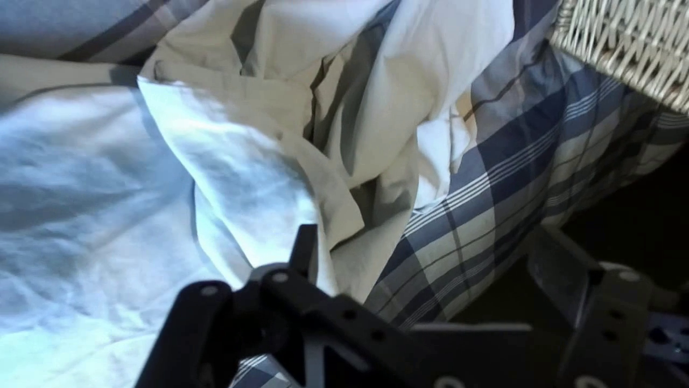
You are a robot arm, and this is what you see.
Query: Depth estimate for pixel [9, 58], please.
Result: Approximately 20.6 cm.
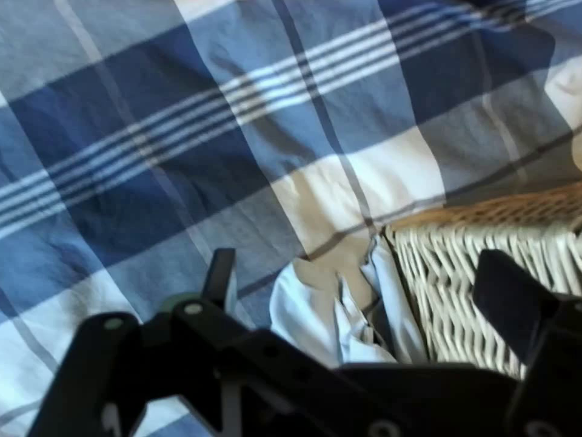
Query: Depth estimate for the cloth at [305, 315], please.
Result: Approximately 40.3 cm.
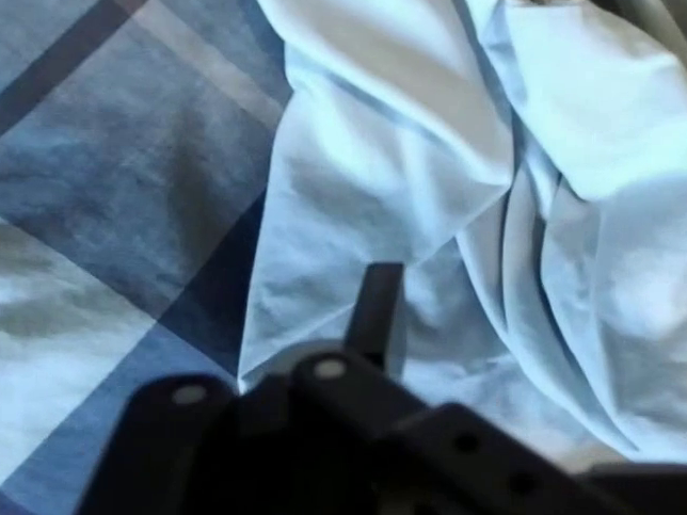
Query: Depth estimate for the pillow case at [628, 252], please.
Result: Approximately 24.9 cm.
